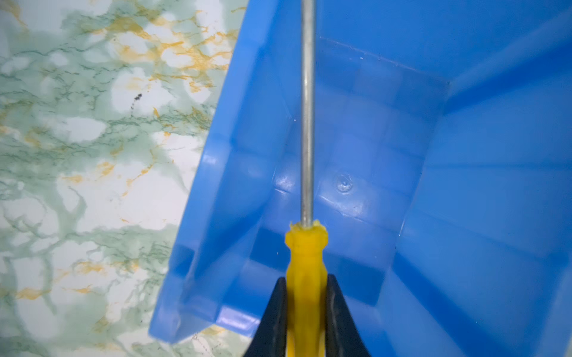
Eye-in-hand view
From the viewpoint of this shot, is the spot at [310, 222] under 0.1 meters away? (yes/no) Yes.
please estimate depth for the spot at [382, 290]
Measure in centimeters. 18.5 centimeters.
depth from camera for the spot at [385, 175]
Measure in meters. 0.183 meters.
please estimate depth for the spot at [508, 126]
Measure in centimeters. 12.0 centimeters.
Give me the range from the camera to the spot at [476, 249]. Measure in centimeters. 11.6 centimeters.
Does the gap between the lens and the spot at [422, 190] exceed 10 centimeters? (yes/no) Yes.
